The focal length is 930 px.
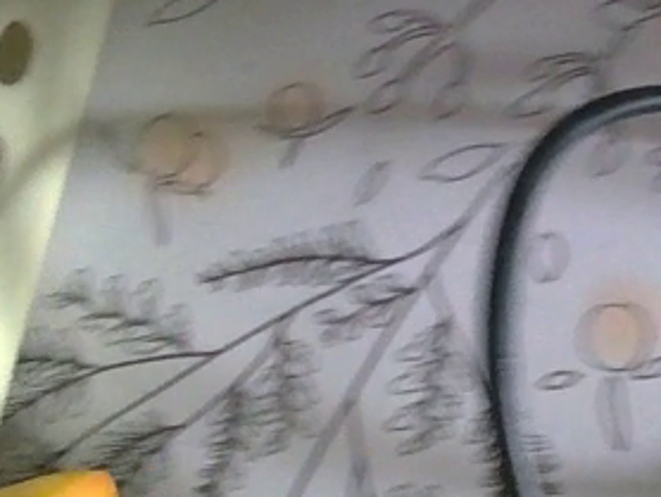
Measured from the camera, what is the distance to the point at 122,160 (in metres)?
0.141

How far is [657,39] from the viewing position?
11.9 centimetres

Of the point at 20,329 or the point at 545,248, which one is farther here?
the point at 20,329

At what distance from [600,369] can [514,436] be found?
1.4 cm

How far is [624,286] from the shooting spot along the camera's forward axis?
120mm

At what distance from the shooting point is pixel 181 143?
138mm

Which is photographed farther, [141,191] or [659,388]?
[141,191]

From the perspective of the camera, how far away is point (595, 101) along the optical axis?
12.1cm

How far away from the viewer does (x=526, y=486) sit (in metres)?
0.123

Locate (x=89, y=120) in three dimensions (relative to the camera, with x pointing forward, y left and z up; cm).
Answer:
(14.2, 3.5, 1.9)

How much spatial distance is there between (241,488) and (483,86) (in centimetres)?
6.5

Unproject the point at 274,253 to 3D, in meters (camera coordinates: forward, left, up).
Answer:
(0.134, 0.008, -0.001)

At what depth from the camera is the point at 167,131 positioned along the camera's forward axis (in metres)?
0.139

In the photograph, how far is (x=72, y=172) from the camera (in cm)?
14.3

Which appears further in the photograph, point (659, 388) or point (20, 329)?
point (20, 329)

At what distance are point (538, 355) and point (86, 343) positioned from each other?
0.213ft

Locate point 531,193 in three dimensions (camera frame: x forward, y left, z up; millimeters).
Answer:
(124, -27, 7)

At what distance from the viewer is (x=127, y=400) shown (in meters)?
0.139

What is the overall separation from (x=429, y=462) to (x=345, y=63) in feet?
0.185

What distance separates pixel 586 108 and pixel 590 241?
1.8 cm

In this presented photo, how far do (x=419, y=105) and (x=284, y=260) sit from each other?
0.029 m
